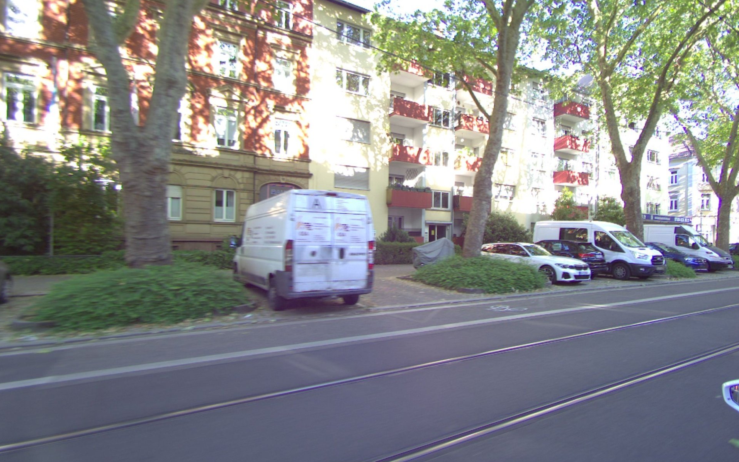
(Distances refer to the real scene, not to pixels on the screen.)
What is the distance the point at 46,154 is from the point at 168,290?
10.3 metres

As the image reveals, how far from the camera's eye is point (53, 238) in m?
13.8

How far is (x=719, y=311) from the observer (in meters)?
7.93

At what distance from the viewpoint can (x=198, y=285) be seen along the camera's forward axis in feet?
24.7

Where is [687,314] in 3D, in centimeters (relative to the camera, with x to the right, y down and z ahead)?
(639, 162, 759)

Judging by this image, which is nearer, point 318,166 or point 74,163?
point 74,163

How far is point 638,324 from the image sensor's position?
6.69 meters

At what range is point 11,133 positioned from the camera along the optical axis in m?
15.4

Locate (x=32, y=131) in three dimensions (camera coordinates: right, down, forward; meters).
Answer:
(-13.80, -3.93, 15.71)

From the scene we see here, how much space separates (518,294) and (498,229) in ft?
44.5

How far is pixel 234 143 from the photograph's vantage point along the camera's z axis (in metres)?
19.5

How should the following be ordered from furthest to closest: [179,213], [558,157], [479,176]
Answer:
[558,157] → [179,213] → [479,176]

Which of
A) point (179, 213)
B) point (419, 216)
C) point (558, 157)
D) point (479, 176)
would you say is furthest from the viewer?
point (558, 157)

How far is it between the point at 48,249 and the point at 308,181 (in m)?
11.8

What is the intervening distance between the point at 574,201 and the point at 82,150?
1405 inches

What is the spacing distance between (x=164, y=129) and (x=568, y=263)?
12749mm

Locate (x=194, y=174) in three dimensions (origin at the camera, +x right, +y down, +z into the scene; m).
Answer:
(-8.46, -2.64, 18.46)

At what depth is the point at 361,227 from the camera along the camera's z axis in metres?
8.29

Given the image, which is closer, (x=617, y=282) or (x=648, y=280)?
(x=617, y=282)

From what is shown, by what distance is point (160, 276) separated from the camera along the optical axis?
761 cm

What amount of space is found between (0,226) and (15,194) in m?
1.18

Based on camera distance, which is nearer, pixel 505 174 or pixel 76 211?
pixel 76 211

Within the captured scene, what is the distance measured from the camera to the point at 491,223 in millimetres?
24209
